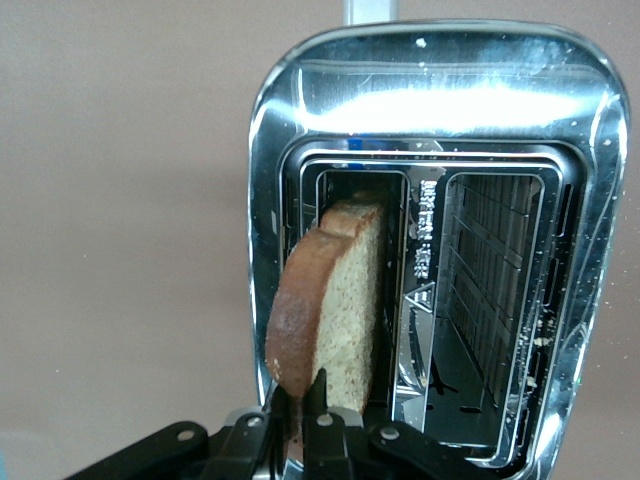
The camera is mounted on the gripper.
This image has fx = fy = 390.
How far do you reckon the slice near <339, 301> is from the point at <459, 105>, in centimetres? 8.4 centimetres.
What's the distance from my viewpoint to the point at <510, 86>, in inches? 5.4 inches.
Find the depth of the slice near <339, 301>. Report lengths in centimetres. 14.4 centimetres.
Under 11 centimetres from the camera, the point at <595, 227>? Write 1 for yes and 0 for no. 0
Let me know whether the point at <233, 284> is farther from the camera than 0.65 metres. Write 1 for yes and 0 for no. 0
